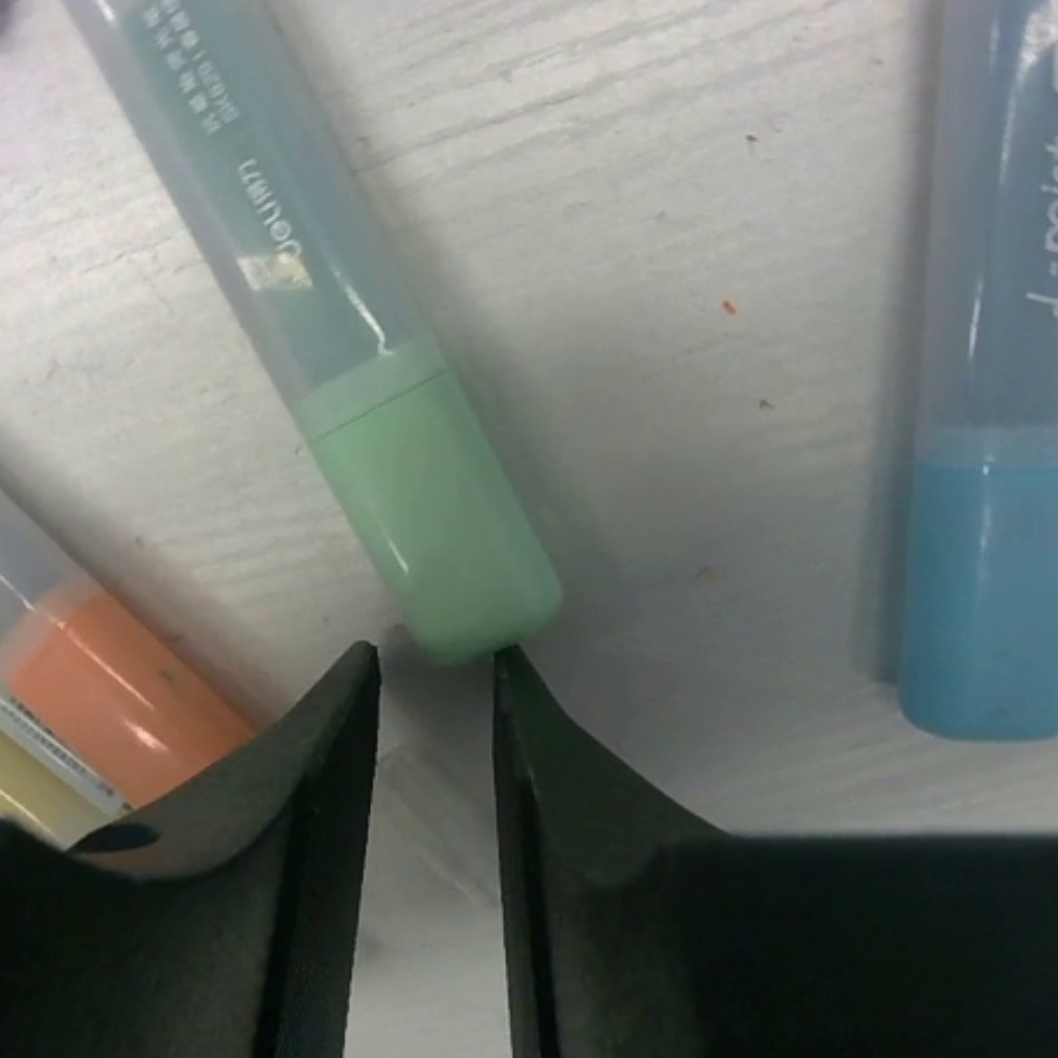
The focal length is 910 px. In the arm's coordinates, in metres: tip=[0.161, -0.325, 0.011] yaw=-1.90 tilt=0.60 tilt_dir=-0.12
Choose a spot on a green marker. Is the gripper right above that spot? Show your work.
Green marker: pixel (392, 434)
Where the gripper would land: (433, 692)
Offset right in the image ≈ -0.003 m
Offset up in the image ≈ 0.046 m
Image right, in the arm's axes = (cos(yaw), sin(yaw)) = (cos(-1.90), sin(-1.90)) = (-0.323, -0.946)
Image up, in the arm's axes = (-sin(yaw), cos(yaw)) = (0.946, -0.323)
Move = offset right · image right + offset up · image up = -0.003 · (-0.323, -0.946) + 0.046 · (0.946, -0.323) = (0.044, -0.012) m
New position = tip + move = (0.161, -0.325) + (0.044, -0.012) = (0.205, -0.337) m
Length of the move = √(0.044² + (-0.012)²) = 0.046 m
Lined up (within 0.02 m)? 0.046 ≥ 0.02, so no
